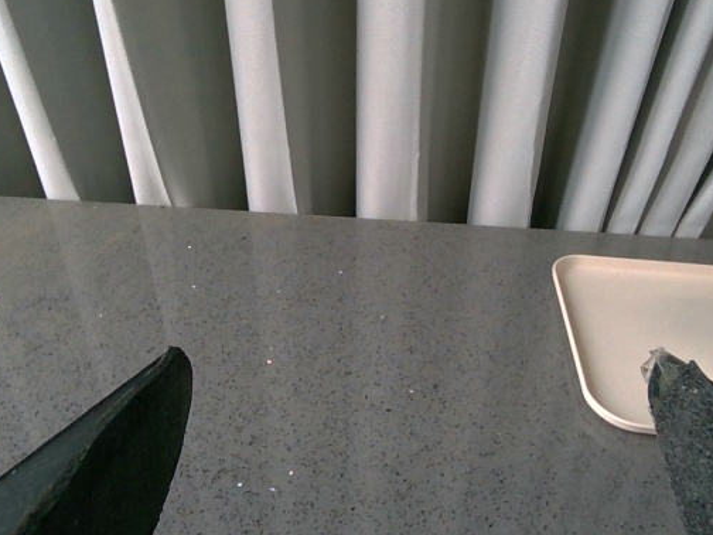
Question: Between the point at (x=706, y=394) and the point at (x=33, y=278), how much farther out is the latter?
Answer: 18.6 in behind.

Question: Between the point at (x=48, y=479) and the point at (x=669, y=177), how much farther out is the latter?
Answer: 20.3 in behind.

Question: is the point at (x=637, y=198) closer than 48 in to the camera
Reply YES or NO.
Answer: YES

